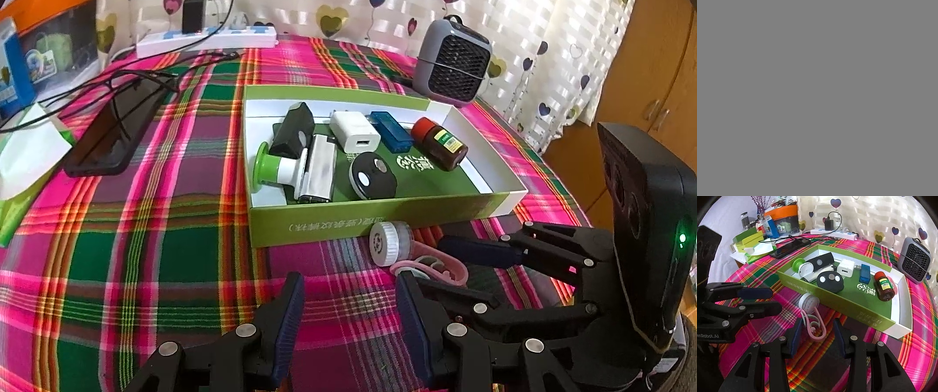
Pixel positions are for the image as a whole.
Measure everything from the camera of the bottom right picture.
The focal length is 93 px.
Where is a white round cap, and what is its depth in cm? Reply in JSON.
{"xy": [808, 304], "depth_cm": 12.3}
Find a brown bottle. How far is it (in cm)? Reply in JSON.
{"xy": [883, 286], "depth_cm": 12.6}
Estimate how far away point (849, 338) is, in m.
0.07
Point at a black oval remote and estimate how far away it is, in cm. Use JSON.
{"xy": [829, 281], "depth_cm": 15.1}
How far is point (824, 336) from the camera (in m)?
0.10
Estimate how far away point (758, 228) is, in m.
0.46
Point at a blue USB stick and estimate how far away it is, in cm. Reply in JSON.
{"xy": [864, 273], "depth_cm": 16.6}
